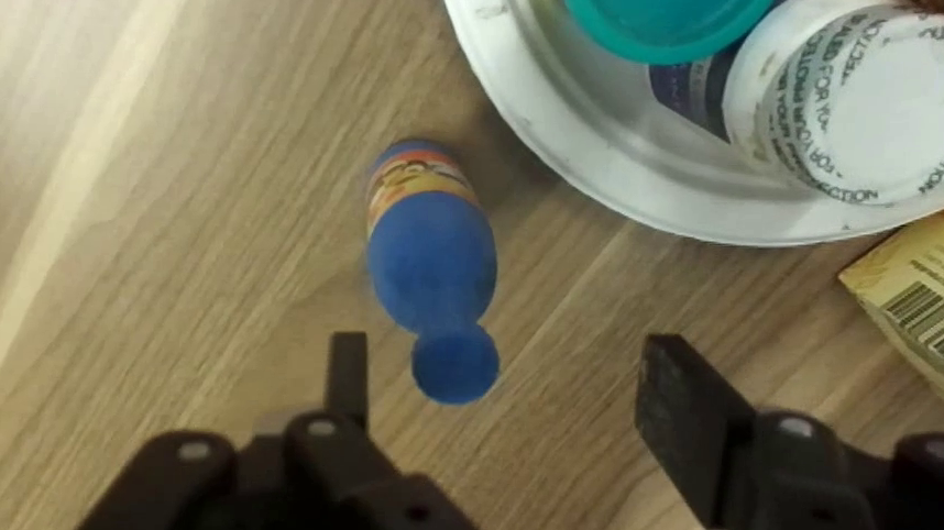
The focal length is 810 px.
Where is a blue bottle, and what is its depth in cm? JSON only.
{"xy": [428, 227], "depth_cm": 18.8}
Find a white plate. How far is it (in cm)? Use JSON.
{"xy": [570, 95], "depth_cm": 22.6}
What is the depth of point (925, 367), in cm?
25.3
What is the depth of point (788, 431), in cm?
12.2
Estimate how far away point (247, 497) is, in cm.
11.4
